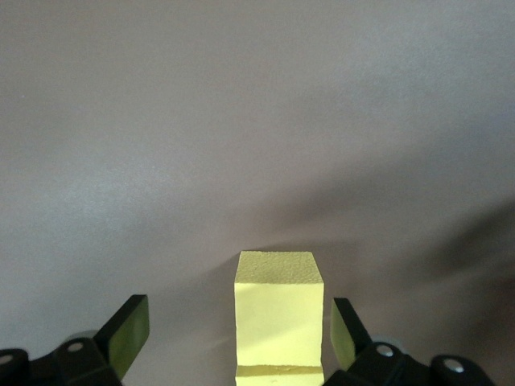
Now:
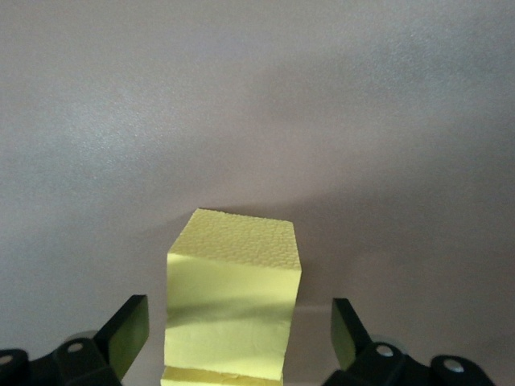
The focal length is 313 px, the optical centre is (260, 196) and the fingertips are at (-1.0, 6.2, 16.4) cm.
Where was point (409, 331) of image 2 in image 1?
[411, 333]
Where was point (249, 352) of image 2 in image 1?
[295, 347]
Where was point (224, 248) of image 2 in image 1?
[270, 276]
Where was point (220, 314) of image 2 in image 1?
[272, 321]
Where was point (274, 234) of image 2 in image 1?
[300, 262]
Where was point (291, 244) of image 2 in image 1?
[313, 267]
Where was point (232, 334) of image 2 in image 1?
[281, 335]
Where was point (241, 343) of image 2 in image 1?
[288, 342]
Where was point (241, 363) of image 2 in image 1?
[290, 356]
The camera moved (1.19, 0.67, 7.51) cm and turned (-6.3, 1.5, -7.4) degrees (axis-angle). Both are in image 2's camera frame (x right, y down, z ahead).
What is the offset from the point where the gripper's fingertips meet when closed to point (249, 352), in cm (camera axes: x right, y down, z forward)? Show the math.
Same point in image 1: (295, 347)
Lens distortion: small
Corrected for the turn = (295, 347) rotated by (6.3, -1.5, 7.4) degrees = (269, 309)
Shift in y = 309 - 352 = -43 px
Pixels from centre = 309 - 196 = 113 px
Depth = (focal length · move down - pixels from centre · move ahead) / shift = (313 · 0.67 - 113 · 7.51) / (-43) = (209.71 - 848.63) / (-43) = -638.92 / (-43) = 14.9 cm
Right of the camera = (x - centre x) · depth / focal length = (249 - 260) · 14.9 / 313 = -0.5 cm
Down from the camera = (y - centre y) · depth / focal length = (352 - 196) · 14.9 / 313 = 7.4 cm
From the fingertips = (right, down, depth) - fingertips = (-0.5, 7.4, 14.9) - (-1.0, 6.2, 16.4) = (0.5, 1.2, -1.5) cm
If I closed now, would that point be between the fingertips? maybe
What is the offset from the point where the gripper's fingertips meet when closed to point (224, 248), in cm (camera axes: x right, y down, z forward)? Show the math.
Same point in image 1: (270, 276)
Lens distortion: small
Corrected for the turn = (270, 276) rotated by (6.3, -1.5, 7.4) degrees = (254, 240)
Shift in x = 254 - 224 = 30 px
Pixels from centre = 254 - 260 = -6 px
Depth = (focal length · move right - pixels from centre · move ahead) / shift = (313 · 1.19 - (-6) · 7.51) / 30 = (372.47 - (-45.06)) / 30 = 417.53 / 30 = 13.9 cm
Right of the camera = (x - centre x) · depth / focal length = (224 - 260) · 13.9 / 313 = -1.6 cm
Down from the camera = (y - centre y) · depth / focal length = (248 - 196) · 13.9 / 313 = 2.3 cm
From the fingertips = (right, down, depth) - fingertips = (-1.6, 2.3, 13.9) - (-1.0, 6.2, 16.4) = (-0.6, -3.9, -2.5) cm
If I closed now, would that point be between the fingertips? no
